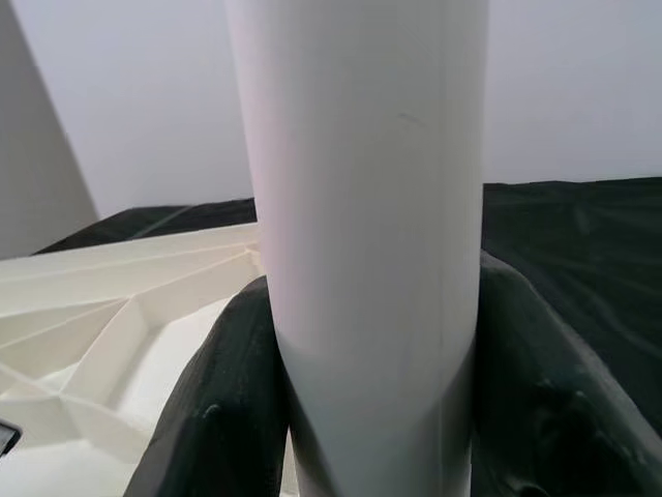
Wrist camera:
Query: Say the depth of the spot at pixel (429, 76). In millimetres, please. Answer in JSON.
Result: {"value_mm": 54}
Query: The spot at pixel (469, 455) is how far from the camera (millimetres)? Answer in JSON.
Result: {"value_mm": 74}
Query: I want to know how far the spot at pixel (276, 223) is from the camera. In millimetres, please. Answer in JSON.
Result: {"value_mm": 60}
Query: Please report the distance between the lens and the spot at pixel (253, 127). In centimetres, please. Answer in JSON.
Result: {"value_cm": 6.1}
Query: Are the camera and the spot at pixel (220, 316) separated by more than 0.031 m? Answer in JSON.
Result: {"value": true}
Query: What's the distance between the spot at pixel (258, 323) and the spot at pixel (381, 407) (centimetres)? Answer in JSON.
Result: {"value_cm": 2.3}
